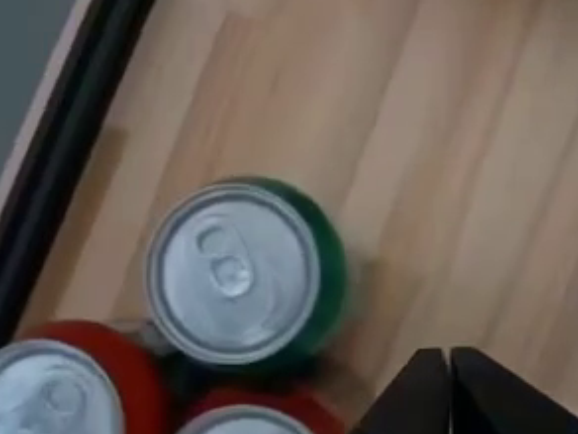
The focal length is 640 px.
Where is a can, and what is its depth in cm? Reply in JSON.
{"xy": [246, 264], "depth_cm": 19.1}
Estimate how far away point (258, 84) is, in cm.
32.2
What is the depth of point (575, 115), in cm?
30.8
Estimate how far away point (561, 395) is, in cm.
30.1
